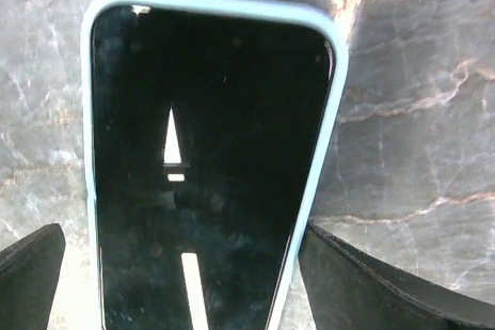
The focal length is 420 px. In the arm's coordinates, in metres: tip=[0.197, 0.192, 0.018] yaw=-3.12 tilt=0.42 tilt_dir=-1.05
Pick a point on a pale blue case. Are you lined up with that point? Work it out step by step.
Pale blue case: at (209, 179)
Going straight down, the gripper lands at: (181, 230)
Offset right in the picture ≈ 0.009 m
Offset up in the picture ≈ 0.022 m
Picture right, in the arm's axes = (cos(yaw), sin(yaw)) = (cos(-3.12), sin(-3.12)) = (-1.000, -0.022)
Picture up, in the arm's axes = (-sin(yaw), cos(yaw)) = (0.022, -1.000)
Move = offset right × picture right + offset up × picture up = 0.009 × (-1.000, -0.022) + 0.022 × (0.022, -1.000) = (-0.009, -0.022) m
Target = tip + move = (0.197, 0.192) + (-0.009, -0.022) = (0.188, 0.170) m
Length of the move = √((-0.009)² + (-0.022)²) = 0.024 m
Lined up (within 0.02 m)? 0.024 ≥ 0.02, so no
